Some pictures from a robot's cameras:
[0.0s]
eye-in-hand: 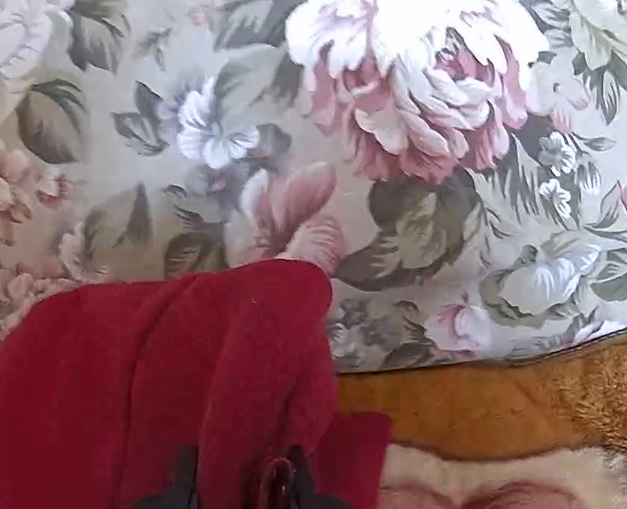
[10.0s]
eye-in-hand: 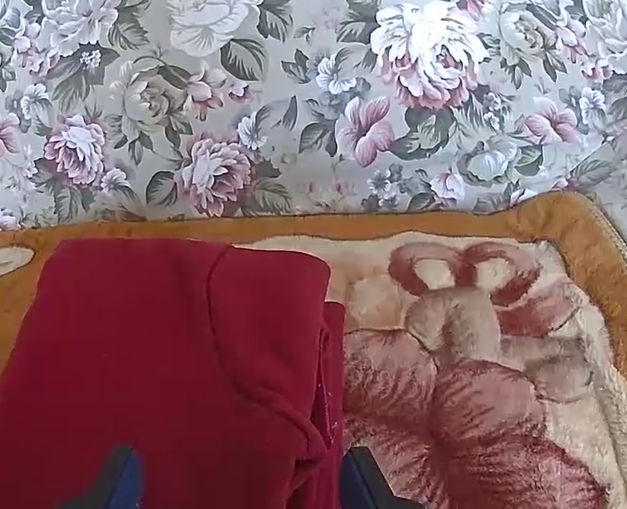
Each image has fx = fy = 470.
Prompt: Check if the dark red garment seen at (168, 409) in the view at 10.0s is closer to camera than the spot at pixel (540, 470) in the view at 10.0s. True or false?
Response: True.

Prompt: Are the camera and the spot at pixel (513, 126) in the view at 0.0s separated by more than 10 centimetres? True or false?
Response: True.

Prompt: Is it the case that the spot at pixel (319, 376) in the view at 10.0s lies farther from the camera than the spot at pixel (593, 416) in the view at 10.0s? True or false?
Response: False.

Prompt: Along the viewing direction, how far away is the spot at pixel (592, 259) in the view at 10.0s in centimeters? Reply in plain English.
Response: From where the picture was taken, the spot at pixel (592, 259) in the view at 10.0s is about 36.1 centimetres away.

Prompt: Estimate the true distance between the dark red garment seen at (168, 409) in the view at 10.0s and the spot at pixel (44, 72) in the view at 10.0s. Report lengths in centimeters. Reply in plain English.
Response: The distance of the dark red garment seen at (168, 409) in the view at 10.0s from the spot at pixel (44, 72) in the view at 10.0s is about 44.7 centimetres.

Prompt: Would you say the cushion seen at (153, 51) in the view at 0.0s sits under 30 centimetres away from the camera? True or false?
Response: True.

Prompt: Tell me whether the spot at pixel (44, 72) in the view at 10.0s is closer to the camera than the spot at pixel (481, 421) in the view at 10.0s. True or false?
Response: False.

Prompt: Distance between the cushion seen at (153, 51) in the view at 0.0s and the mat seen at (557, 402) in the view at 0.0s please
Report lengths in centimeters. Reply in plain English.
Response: Between the cushion seen at (153, 51) in the view at 0.0s and the mat seen at (557, 402) in the view at 0.0s, the distance is 27.2 centimetres.

